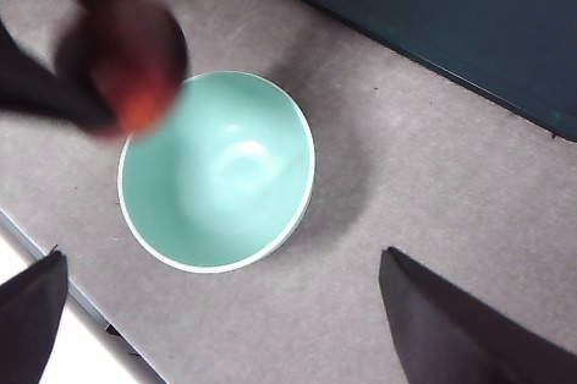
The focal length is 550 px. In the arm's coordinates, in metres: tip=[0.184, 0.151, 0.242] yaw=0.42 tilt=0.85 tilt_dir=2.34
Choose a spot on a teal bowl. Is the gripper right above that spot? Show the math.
Teal bowl: pixel (215, 186)
Spot straight below the gripper: (361, 336)
Error right in the picture ≈ -0.084 m
Error up in the picture ≈ 0.093 m
Picture right, in the arm's axes = (cos(yaw), sin(yaw)) = (cos(0.42), sin(0.42)) = (0.913, 0.408)
Picture up, in the arm's axes = (-sin(yaw), cos(yaw)) = (-0.408, 0.913)
Move = error right × picture right + error up × picture up = -0.084 × (0.913, 0.408) + 0.093 × (-0.408, 0.913) = (-0.115, 0.051) m
Goal = tip + move = (0.184, 0.151) + (-0.115, 0.051) = (0.069, 0.202) m
Length of the move = √((-0.115)² + 0.051²) = 0.126 m
Lined up (within 0.02 m)? 0.126 ≥ 0.02, so no
